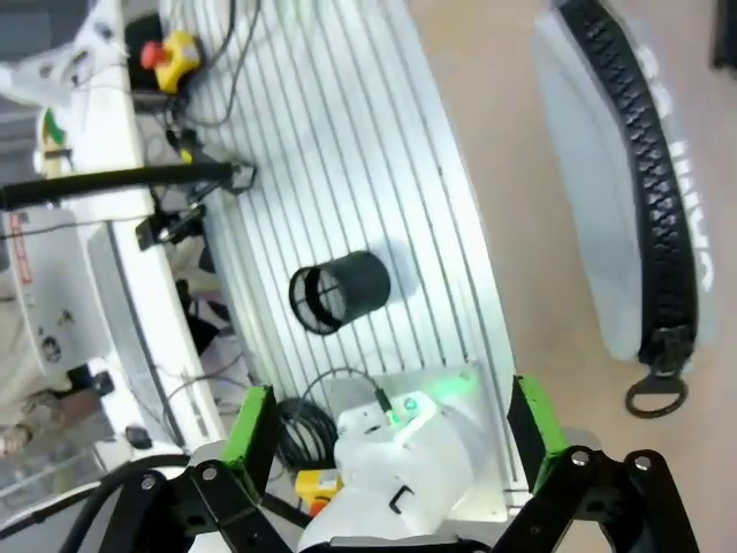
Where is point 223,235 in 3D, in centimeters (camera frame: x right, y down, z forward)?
(-23.8, -8.1, 65.7)

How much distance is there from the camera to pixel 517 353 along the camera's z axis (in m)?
0.308

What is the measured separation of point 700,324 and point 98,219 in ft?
3.042

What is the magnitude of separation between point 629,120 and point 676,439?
9.55 inches

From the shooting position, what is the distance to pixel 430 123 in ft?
1.448

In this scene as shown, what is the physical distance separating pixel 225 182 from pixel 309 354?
0.933 feet

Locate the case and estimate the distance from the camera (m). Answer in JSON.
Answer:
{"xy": [610, 196], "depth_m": 0.185}

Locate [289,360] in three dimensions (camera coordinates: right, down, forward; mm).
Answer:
(-126, 119, 648)

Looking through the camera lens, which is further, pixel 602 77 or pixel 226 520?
pixel 602 77

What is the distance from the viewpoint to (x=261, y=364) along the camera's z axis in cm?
69.0

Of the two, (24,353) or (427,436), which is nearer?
(427,436)

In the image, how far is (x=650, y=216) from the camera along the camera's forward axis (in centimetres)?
16.6

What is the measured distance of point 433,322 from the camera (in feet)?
1.640

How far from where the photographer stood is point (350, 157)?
50.7 cm

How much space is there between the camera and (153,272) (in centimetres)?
63.3

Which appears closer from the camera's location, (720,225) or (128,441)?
(720,225)

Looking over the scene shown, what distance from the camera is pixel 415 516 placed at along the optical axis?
38.1 cm

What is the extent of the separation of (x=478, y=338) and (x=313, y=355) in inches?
10.18
